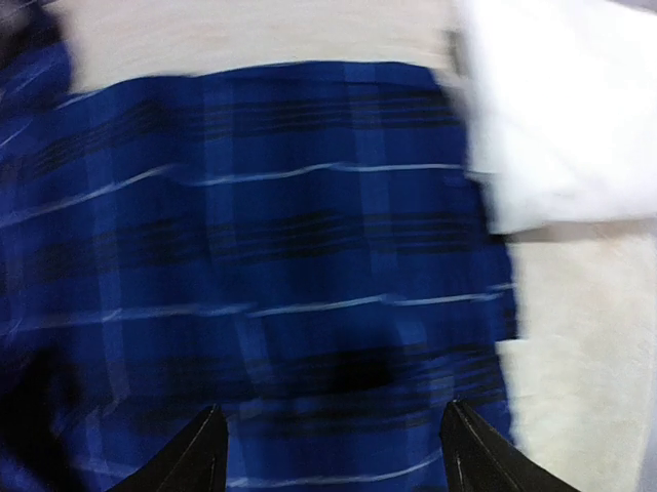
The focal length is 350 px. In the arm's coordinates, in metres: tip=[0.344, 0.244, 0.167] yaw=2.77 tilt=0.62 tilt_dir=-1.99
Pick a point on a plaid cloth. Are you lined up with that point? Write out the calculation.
Plaid cloth: at (259, 241)
Going straight down, the gripper lands at: (326, 359)
Gap right in the image ~ -0.047 m
Gap up in the image ~ 0.086 m
Image right, in the arm's axes = (cos(yaw), sin(yaw)) = (cos(2.77), sin(2.77)) = (-0.932, 0.363)
Image up, in the arm's axes = (-sin(yaw), cos(yaw)) = (-0.363, -0.932)
Move = gap right * image right + gap up * image up = -0.047 * (-0.932, 0.363) + 0.086 * (-0.363, -0.932) = (0.013, -0.097) m
New position = tip + move = (0.344, 0.244) + (0.013, -0.097) = (0.357, 0.147) m
Length of the move = sqrt(0.013**2 + (-0.097)**2) = 0.098 m
Lined up (within 0.02 m)? 0.098 >= 0.02, so no
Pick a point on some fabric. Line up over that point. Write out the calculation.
Fabric: at (562, 97)
Going straight down, the gripper lands at: (326, 359)
Gap right in the image ~ 0.182 m
Gap up in the image ~ 0.182 m
Image right, in the arm's axes = (cos(yaw), sin(yaw)) = (cos(2.77), sin(2.77)) = (-0.932, 0.363)
Image up, in the arm's axes = (-sin(yaw), cos(yaw)) = (-0.363, -0.932)
Move = gap right * image right + gap up * image up = 0.182 * (-0.932, 0.363) + 0.182 * (-0.363, -0.932) = (-0.236, -0.104) m
New position = tip + move = (0.344, 0.244) + (-0.236, -0.104) = (0.108, 0.140) m
Length of the move = sqrt((-0.236)**2 + (-0.104)**2) = 0.258 m
Lined up already (within 0.02 m)? 0.258 >= 0.02, so no
